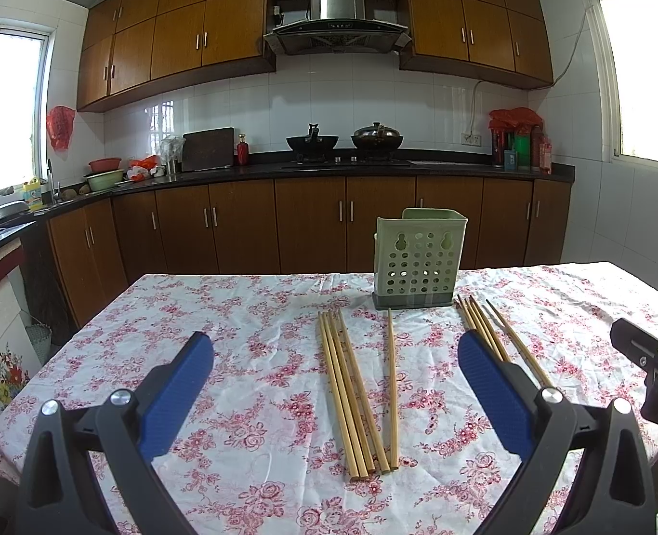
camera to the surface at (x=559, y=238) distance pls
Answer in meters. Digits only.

1.56

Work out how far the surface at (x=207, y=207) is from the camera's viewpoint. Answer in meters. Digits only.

1.53

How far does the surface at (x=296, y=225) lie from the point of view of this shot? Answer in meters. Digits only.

1.57

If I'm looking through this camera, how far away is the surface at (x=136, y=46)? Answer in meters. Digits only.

1.28

